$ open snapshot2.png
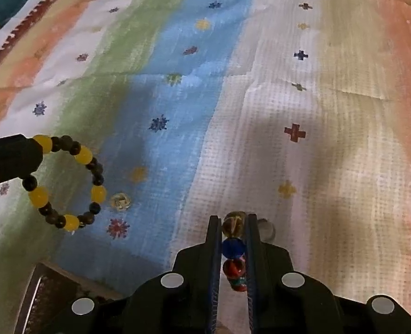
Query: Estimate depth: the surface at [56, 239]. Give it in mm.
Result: Somewhere near 251 mm.
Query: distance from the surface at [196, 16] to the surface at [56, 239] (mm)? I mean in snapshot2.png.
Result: It comes to 342 mm.
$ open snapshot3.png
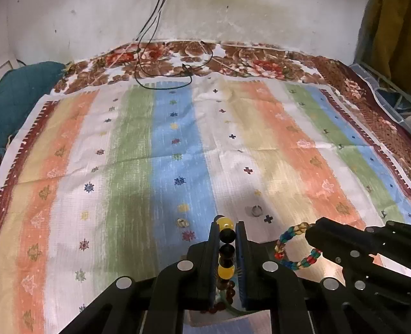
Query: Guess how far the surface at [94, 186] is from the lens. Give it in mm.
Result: Depth: 351 mm.
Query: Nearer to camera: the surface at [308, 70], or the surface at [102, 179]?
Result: I'd say the surface at [102, 179].
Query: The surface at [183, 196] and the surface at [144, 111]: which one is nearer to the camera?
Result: The surface at [183, 196] is closest.
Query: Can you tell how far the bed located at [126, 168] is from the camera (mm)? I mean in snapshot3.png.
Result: 392 mm.
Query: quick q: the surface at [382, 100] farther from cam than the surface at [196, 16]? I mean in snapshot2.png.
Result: no
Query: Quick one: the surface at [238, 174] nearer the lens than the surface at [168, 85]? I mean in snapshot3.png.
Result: yes
